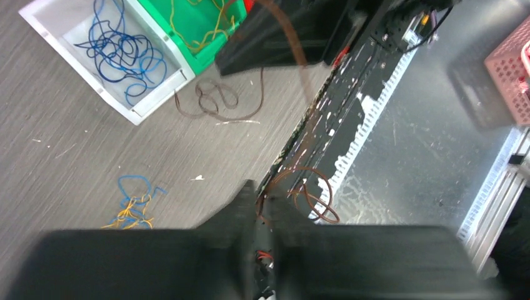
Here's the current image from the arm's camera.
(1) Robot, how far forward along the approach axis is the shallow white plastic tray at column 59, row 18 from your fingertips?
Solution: 29.1 cm
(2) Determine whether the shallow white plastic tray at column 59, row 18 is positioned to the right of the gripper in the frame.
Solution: No
